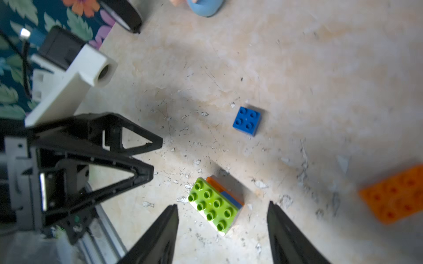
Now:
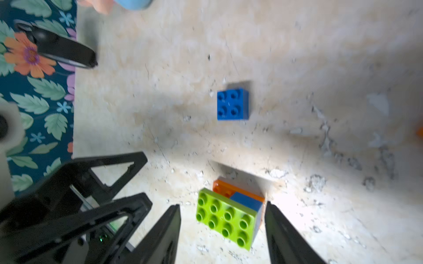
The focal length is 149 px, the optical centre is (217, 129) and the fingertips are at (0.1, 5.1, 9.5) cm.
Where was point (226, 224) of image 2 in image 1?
[212, 210]
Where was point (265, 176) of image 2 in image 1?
[250, 183]
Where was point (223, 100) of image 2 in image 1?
[243, 114]
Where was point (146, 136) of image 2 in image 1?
[160, 112]
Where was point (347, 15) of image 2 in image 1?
[342, 101]
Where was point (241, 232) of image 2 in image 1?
[222, 220]
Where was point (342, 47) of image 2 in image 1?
[333, 119]
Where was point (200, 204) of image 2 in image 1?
[196, 188]
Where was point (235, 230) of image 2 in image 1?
[217, 217]
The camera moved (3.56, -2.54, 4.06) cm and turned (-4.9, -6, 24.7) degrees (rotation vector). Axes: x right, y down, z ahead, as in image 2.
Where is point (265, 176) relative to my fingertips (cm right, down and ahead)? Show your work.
Match in image 1: (250, 183)
Lens distortion: small
With the camera's turn undone = (250, 183) rotated by (4.9, 6, -24.7) degrees = (283, 149)
Parallax in y = 149 - 176 = -27 px
Pixels from centre = 149 - 129 = 20 px
Depth = (focal length * move down - pixels from centre * move ahead) / parallax = (149 * (-2.54) - 20 * 4.06) / (-27) = (-378.46 - 81.2) / (-27) = -459.66 / (-27) = 17.0 cm
Right of the camera ~ 5.6 cm
Down from the camera ~ 5.1 cm
Offset = (right, down, depth) - fingertips = (5.6, 5.1, 17.0) - (0.1, 5.1, 9.5) = (5.5, 0.0, 7.5) cm
If I closed now, would that point be between the fingertips? no
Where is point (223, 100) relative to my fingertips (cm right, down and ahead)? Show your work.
Match in image 1: (243, 114)
Lens distortion: small
With the camera's turn undone = (243, 114) rotated by (4.9, 6, -24.7) degrees = (248, 88)
Parallax in x = 248 - 223 = 25 px
Pixels from centre = 248 - 217 = 31 px
Depth = (focal length * move right - pixels from centre * move ahead) / parallax = (149 * 3.56 - 31 * 4.06) / 25 = (530.44 - 125.86) / 25 = 404.58 / 25 = 16.2 cm
Right of the camera ~ 0.7 cm
Down from the camera ~ -2.9 cm
Offset = (right, down, depth) - fingertips = (0.7, -2.9, 16.2) - (0.1, 5.1, 9.5) = (0.6, -8.0, 6.7) cm
If I closed now, would that point be between the fingertips? no
